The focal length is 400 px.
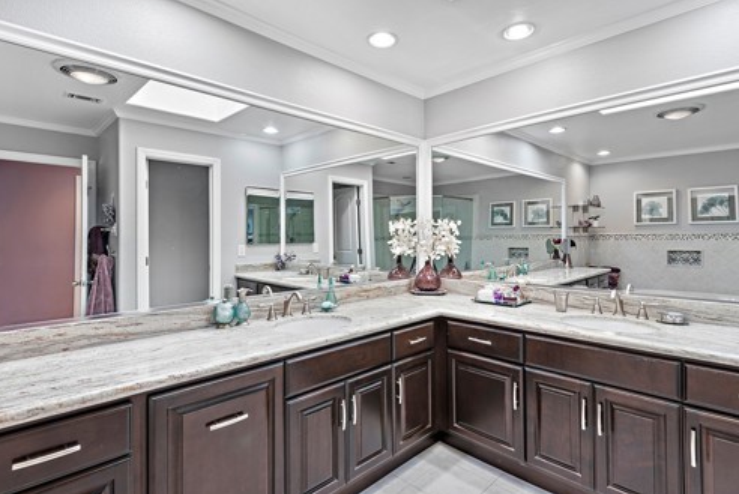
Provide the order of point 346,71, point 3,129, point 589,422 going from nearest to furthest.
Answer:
point 3,129, point 589,422, point 346,71

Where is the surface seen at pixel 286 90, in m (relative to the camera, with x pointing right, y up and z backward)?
(-0.48, 0.90, -2.30)

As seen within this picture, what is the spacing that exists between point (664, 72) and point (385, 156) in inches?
68.0

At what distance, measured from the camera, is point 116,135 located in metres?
1.79

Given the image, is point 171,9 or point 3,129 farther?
point 171,9

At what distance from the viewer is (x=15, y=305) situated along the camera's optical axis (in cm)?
156

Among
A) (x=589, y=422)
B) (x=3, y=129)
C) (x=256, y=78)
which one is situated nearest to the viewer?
(x=3, y=129)

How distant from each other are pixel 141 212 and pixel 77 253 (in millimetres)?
311

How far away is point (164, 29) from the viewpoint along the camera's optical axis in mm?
1827

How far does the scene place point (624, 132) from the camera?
7.30 ft

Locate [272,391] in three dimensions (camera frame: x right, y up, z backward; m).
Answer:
(-0.39, -0.58, -1.63)

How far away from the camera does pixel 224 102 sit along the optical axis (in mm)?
2105

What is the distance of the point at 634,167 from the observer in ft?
7.33

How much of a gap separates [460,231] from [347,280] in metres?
0.95

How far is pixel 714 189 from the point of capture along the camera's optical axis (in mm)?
1980

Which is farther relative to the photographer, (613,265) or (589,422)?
(613,265)

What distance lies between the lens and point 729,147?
1932 mm

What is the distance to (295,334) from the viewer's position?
1.88 m

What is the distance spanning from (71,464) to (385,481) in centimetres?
153

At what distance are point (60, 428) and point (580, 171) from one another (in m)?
2.73

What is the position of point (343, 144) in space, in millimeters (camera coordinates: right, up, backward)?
(-177, 701, -2721)

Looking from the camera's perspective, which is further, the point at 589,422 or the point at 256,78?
the point at 256,78

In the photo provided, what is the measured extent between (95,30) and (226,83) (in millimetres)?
562
